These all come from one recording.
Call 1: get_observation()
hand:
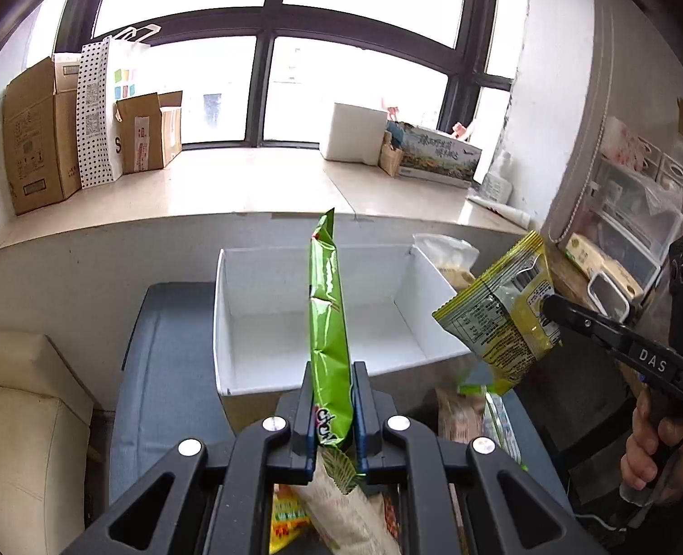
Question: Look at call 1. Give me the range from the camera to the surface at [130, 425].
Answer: Approx. 22.4 cm

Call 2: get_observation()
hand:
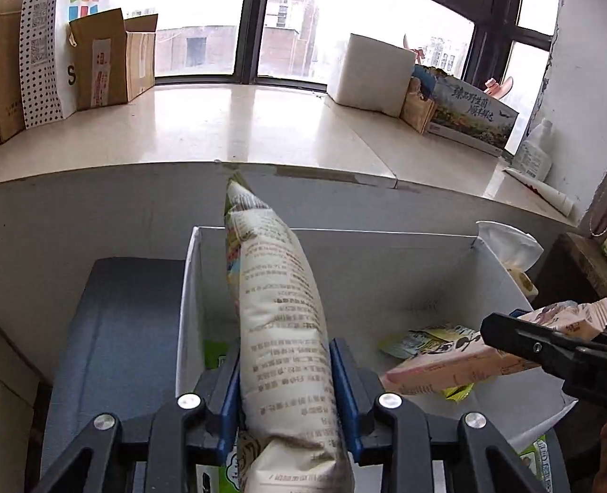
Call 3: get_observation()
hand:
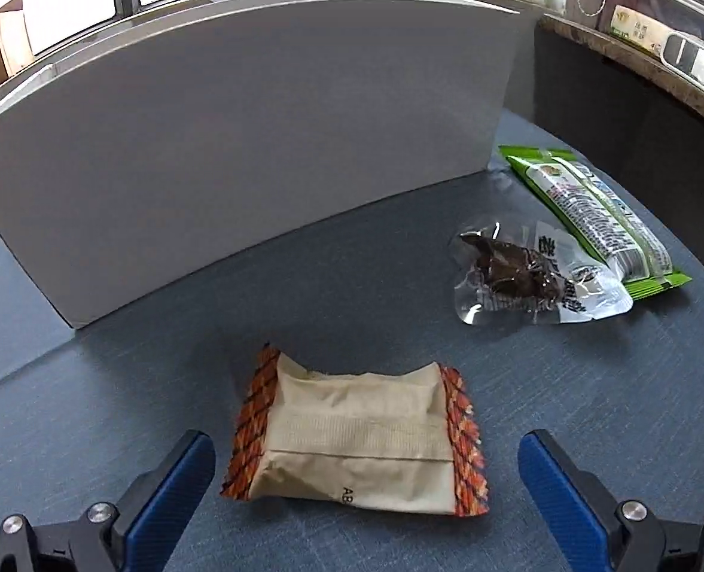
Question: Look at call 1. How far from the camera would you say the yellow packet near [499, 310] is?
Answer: Approx. 17.5 cm

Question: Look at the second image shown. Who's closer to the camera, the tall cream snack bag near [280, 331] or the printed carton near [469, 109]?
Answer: The tall cream snack bag

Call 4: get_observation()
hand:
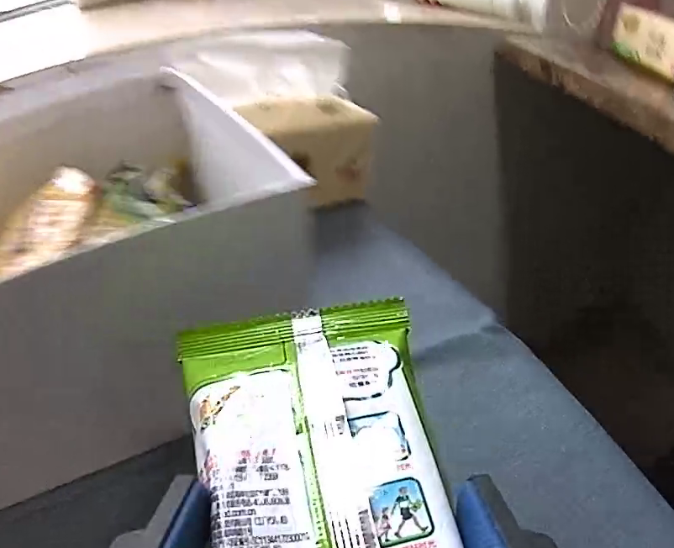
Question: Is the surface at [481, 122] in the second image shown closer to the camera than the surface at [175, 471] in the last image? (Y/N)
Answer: N

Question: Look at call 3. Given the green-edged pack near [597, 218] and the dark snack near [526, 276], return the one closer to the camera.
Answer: The dark snack

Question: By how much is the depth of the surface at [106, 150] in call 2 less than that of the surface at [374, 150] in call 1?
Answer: 48.9 cm

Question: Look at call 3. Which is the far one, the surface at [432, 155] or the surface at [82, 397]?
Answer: The surface at [432, 155]

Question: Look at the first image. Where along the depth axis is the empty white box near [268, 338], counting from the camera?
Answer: Approx. 37.6 cm

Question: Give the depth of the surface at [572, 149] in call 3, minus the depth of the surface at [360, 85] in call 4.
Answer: -23.0 cm

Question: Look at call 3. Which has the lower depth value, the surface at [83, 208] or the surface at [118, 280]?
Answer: The surface at [83, 208]

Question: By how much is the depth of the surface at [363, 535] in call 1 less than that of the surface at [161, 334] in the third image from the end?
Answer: 11.5 cm

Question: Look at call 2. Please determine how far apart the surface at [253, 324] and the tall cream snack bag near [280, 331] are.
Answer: Approx. 1.0 cm

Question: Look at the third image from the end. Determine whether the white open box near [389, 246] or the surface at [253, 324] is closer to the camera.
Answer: The surface at [253, 324]

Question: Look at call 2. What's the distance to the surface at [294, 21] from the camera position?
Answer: Approx. 62.4 cm

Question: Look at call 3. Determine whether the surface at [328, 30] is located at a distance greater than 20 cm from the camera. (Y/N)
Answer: N

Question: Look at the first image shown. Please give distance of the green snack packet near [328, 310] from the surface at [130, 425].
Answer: Approx. 31.5 cm

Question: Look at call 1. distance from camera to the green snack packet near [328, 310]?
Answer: Approx. 11.5 cm

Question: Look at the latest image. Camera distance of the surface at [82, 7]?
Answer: Approx. 63.2 cm

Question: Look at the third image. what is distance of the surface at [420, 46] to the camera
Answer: Approx. 15.2 cm

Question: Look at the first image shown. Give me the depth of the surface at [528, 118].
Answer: Approx. 59.2 cm

